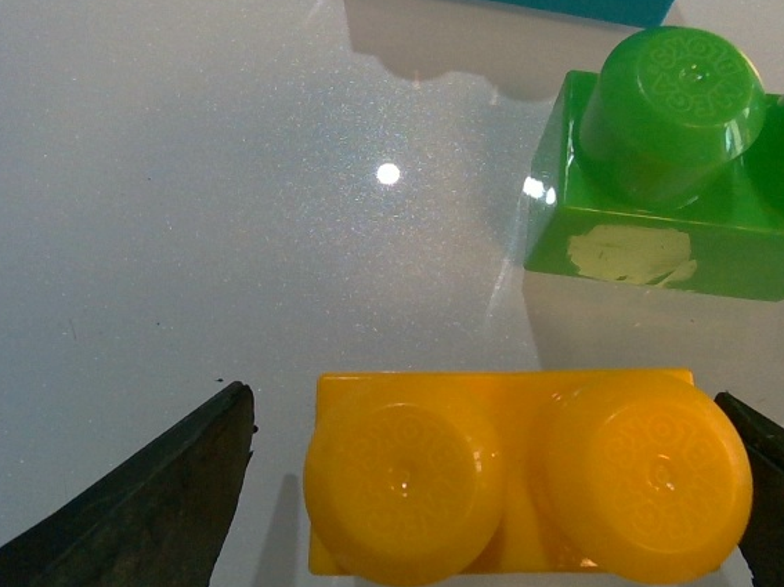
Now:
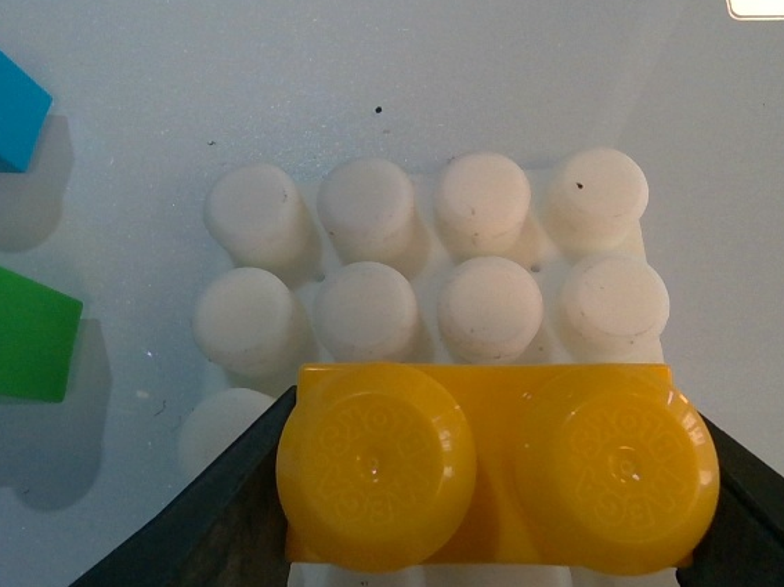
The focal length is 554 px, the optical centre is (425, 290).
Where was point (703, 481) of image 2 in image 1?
on the gripper
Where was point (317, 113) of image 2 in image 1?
out of view
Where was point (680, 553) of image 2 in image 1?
on the gripper
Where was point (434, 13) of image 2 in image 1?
out of view
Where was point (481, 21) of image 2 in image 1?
out of view
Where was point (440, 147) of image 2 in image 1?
out of view
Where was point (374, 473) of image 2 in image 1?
moved
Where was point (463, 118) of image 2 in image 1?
out of view
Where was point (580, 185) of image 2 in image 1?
out of view
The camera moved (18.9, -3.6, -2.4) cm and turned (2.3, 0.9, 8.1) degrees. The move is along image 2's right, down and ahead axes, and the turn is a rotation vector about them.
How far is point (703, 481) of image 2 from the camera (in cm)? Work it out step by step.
Same point in image 1: it moves with the camera, so can't triangulate
Depth ~ 6.8 cm
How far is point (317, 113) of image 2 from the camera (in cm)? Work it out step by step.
Same point in image 1: out of view, so can't triangulate
Depth ~ 19.0 cm
